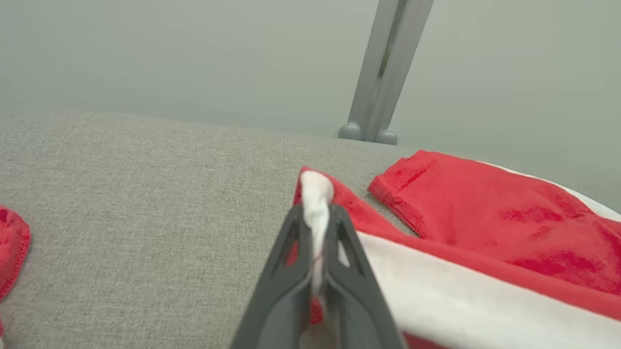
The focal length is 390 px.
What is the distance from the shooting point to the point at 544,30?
0.634 m

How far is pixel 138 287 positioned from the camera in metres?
0.206

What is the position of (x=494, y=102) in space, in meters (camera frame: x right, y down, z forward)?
(0.324, -0.126, 0.702)

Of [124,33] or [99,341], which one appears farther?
[124,33]

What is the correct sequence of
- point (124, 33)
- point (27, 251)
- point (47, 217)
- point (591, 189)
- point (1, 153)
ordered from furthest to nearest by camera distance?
point (124, 33)
point (591, 189)
point (1, 153)
point (47, 217)
point (27, 251)

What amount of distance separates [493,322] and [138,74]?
65.1 cm

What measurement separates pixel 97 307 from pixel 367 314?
0.176m

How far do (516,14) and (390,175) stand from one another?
0.459 metres

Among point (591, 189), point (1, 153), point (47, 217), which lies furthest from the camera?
point (591, 189)

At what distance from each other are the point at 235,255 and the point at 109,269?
0.230ft

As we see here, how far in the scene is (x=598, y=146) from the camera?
77.4 cm

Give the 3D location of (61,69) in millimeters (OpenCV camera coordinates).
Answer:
(-391, -166, 613)

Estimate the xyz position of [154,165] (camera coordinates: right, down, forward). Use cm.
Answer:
(-11.9, -0.7, 29.9)

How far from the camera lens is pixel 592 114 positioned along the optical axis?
73.1 centimetres

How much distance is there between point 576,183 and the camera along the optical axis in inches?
16.31

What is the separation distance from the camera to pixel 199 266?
0.737ft

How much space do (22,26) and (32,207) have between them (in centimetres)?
47.8

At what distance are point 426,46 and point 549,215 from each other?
404 mm

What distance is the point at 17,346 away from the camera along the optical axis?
6.74 inches

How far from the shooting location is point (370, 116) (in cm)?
71.0

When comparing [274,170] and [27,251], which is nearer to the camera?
[27,251]

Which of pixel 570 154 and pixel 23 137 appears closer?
pixel 23 137

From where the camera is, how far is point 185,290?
0.210m
